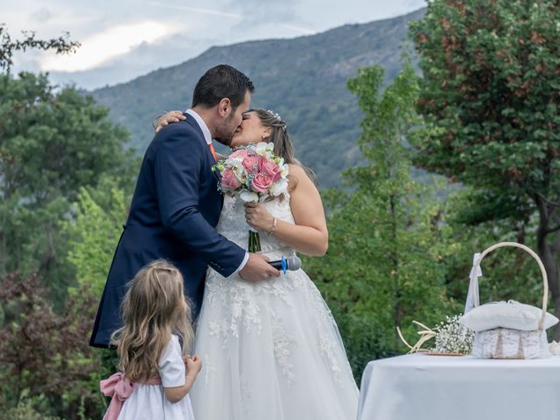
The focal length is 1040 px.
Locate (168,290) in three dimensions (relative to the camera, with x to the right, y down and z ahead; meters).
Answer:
(-0.50, 0.36, 4.66)

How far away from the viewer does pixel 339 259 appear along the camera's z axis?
13.3 m

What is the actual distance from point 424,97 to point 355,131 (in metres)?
53.0

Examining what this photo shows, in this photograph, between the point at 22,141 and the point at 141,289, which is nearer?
the point at 141,289

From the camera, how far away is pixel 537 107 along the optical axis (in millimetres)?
17169

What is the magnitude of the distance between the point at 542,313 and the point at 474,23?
1441cm

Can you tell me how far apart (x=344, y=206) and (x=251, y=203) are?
28.1 ft

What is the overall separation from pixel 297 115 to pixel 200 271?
2884 inches

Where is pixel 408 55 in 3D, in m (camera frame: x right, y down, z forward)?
(1.94, -2.34, 15.63)

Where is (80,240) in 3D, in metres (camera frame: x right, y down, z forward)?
(-6.36, 0.98, 33.10)

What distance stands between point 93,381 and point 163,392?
589 inches

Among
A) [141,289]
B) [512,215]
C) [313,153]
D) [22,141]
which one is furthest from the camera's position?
[313,153]

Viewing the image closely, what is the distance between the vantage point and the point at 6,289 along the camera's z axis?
49.3 feet

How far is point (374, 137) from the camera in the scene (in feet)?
44.9

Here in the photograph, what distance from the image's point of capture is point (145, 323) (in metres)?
4.64

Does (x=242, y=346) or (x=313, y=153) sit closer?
(x=242, y=346)

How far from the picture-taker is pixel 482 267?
71.0ft

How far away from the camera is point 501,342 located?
3.78m

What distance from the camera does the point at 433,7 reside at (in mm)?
18685

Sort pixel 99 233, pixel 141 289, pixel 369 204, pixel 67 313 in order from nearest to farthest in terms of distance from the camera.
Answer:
1. pixel 141 289
2. pixel 369 204
3. pixel 67 313
4. pixel 99 233

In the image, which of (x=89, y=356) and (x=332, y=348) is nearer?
(x=332, y=348)

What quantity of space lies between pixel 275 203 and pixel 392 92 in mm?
8446

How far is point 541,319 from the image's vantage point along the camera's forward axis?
12.5 ft
